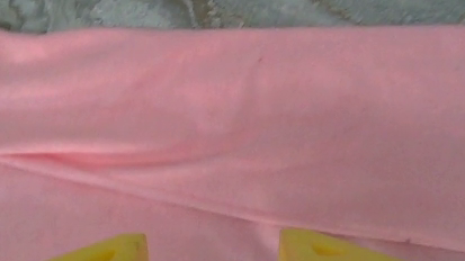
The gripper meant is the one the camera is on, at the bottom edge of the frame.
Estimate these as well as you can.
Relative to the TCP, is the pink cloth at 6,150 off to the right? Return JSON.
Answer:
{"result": false}
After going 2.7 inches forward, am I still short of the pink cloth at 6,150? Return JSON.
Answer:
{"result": true}
